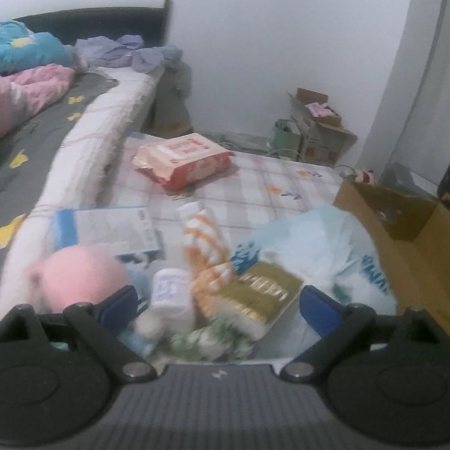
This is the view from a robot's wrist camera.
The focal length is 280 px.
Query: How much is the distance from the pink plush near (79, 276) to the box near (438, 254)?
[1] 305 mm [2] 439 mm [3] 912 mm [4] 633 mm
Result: [4] 633 mm
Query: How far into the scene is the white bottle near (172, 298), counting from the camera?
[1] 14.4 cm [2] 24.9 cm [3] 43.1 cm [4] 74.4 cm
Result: [2] 24.9 cm
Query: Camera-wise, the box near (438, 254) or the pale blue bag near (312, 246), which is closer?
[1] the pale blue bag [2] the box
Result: [1] the pale blue bag
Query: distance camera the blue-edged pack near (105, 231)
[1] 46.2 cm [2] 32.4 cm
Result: [2] 32.4 cm
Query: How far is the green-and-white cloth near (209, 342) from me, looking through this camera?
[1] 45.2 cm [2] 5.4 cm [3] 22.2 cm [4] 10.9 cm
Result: [3] 22.2 cm
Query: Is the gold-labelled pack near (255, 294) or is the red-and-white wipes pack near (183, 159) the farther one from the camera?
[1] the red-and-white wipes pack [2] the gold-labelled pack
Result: [1] the red-and-white wipes pack
